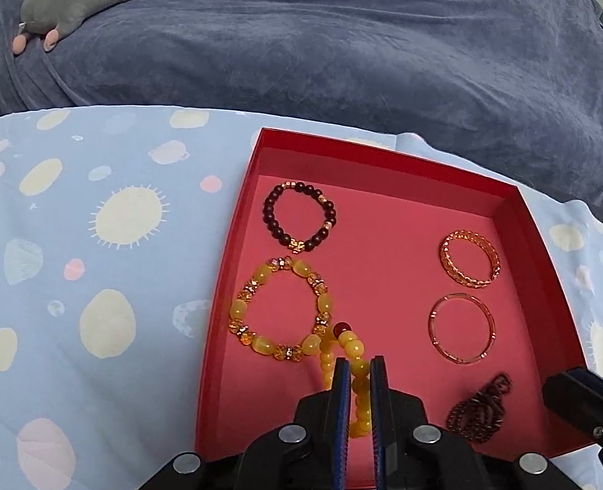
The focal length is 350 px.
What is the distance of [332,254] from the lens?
25.6 centimetres

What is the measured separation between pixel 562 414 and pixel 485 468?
3.55 inches

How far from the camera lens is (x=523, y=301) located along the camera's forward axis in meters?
0.247

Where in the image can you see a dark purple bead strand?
(479, 410)

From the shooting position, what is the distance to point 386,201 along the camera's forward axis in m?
0.301

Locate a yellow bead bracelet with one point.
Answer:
(357, 367)

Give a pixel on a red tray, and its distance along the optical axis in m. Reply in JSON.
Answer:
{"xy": [519, 240], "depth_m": 0.266}

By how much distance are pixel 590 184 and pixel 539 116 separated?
0.316 m

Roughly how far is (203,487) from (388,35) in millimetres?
968

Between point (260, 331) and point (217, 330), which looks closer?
point (217, 330)

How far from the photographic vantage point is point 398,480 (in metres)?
0.062

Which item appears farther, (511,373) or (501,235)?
(501,235)

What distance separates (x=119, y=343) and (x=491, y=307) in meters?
0.277

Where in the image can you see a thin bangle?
(463, 327)

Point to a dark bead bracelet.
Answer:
(298, 215)

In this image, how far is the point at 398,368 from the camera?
0.206 meters

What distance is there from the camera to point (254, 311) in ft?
0.716

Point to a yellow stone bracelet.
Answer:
[280, 308]

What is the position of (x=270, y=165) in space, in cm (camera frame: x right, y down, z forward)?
(-2.7, -6.7, 28.8)

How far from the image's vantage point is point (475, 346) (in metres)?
0.222

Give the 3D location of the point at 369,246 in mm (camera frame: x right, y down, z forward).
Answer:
(53, 1, 267)

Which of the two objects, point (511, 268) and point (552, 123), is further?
point (552, 123)

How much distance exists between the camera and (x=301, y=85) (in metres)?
0.702
